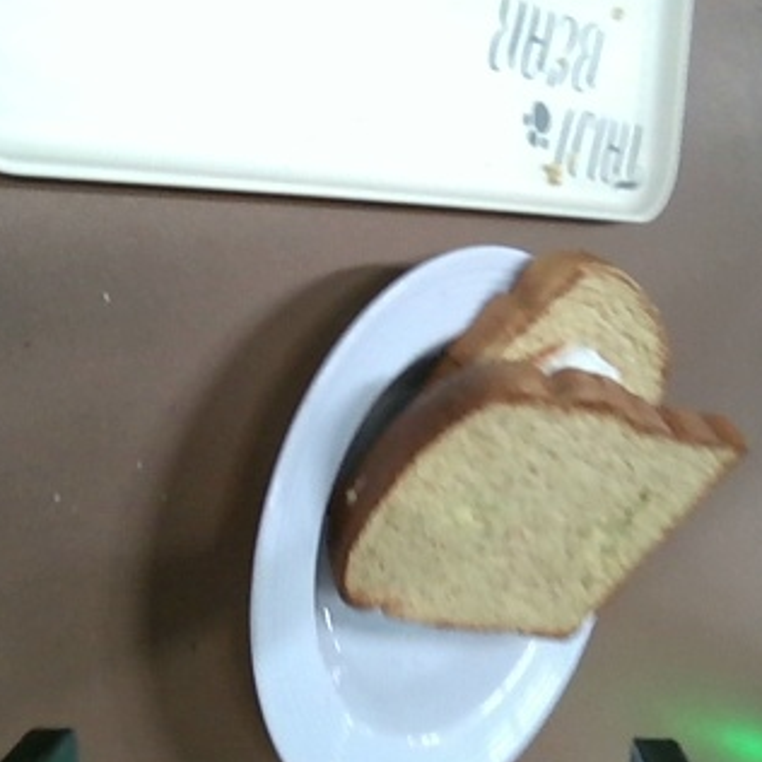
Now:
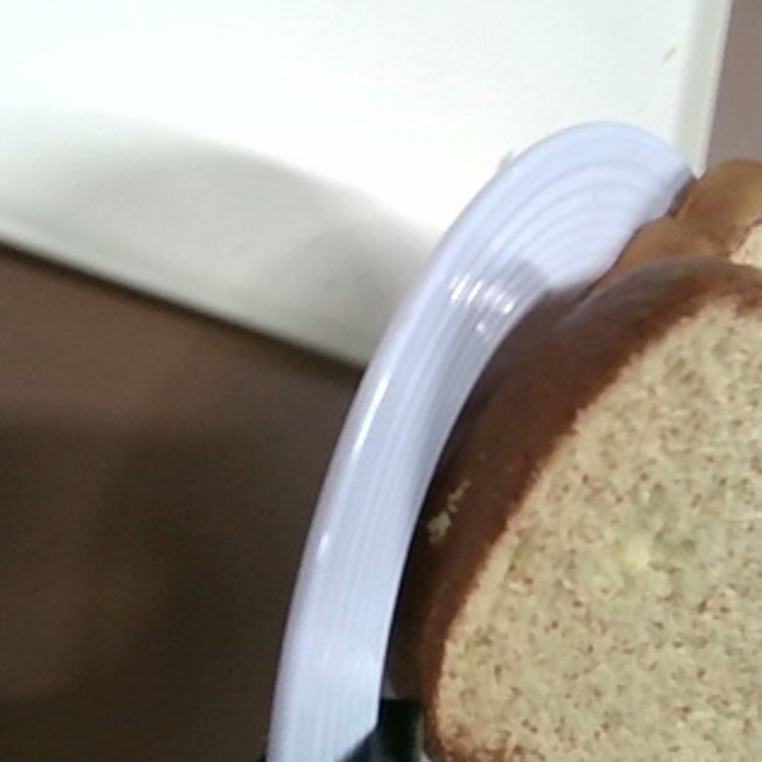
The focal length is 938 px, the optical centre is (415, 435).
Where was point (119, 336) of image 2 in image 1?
[244, 225]
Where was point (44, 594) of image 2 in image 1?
[231, 401]
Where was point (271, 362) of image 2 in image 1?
[346, 217]
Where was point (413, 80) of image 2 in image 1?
out of view
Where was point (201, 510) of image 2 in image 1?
[317, 330]
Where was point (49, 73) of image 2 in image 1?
[168, 62]
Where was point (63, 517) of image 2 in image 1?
[233, 351]
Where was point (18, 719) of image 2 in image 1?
[231, 478]
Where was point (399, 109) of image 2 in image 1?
out of view
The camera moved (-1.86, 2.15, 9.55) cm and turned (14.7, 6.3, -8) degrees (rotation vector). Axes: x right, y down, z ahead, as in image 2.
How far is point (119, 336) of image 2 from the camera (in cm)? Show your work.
Match in image 1: (244, 225)
Lens distortion: small
Corrected for the turn = (244, 225) rotated by (-14.7, -6.3, 8) degrees = (155, 438)
Parallax in y = 438 − 336 = 102 px
Pixels from centre = 438 − 435 = 3 px
Depth = (focal length × move down − pixels from centre × move ahead) / parallax = (938 × 2.15 − 3 × 9.55) / 102 = (2016.7 − 28.65) / 102 = 1988.05 / 102 = 19.5 cm
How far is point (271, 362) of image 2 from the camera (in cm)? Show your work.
Match in image 1: (346, 217)
Lens distortion: small
Corrected for the turn = (346, 217) rotated by (-14.7, -6.3, 8) degrees = (258, 445)
Parallax in y = 445 − 362 = 83 px
Pixels from centre = 445 − 435 = 10 px
Depth = (focal length × move down − pixels from centre × move ahead) / parallax = (938 × 2.15 − 10 × 9.55) / 83 = (2016.7 − 95.5) / 83 = 1921.2 / 83 = 23.1 cm
